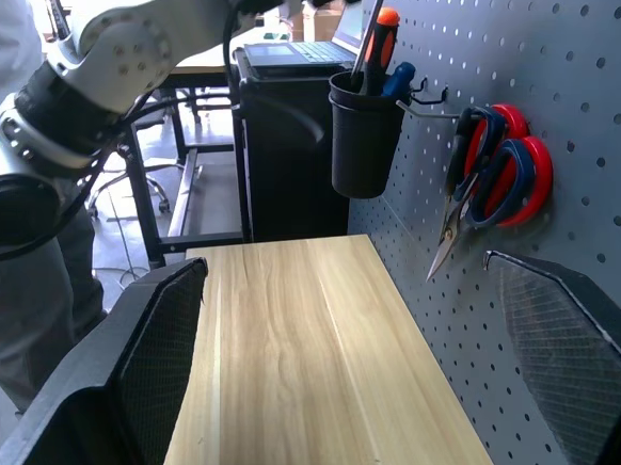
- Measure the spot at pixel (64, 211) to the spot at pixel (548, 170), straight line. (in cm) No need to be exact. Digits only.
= 33
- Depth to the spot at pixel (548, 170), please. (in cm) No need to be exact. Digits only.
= 26
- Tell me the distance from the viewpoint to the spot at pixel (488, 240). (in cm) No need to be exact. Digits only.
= 34
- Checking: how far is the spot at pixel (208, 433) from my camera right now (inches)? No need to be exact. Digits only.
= 15
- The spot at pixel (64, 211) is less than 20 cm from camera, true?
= no
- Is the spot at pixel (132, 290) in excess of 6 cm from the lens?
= yes
